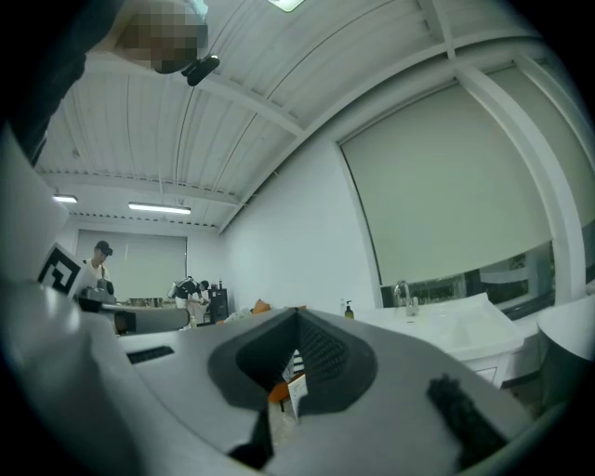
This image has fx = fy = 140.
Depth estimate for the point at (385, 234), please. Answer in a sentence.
From where the picture was taken, the point at (385, 234) is about 107.5 centimetres away.

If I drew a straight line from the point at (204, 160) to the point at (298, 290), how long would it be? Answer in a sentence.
The segment joining the point at (204, 160) and the point at (298, 290) has a length of 223.3 centimetres.

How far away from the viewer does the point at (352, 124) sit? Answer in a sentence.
The range from the camera to the point at (352, 124) is 121.6 centimetres.

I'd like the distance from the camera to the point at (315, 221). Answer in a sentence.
The estimated depth of the point at (315, 221) from the camera is 142.7 centimetres.

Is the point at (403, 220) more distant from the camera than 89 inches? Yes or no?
no

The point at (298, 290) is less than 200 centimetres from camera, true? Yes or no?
yes

